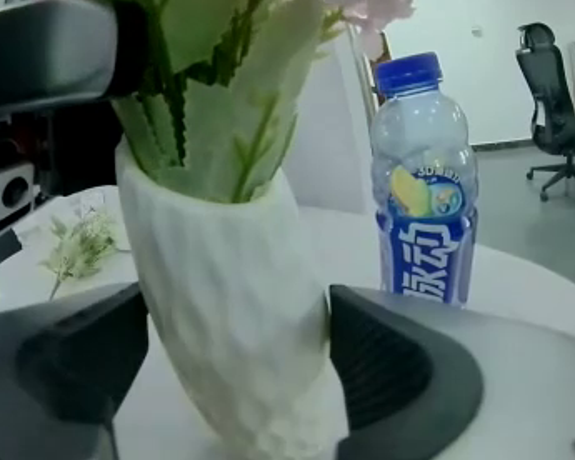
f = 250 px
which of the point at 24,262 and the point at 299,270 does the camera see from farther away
point at 24,262

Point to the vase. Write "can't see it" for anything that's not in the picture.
235,302

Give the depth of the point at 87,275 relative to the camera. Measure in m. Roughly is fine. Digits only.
0.38

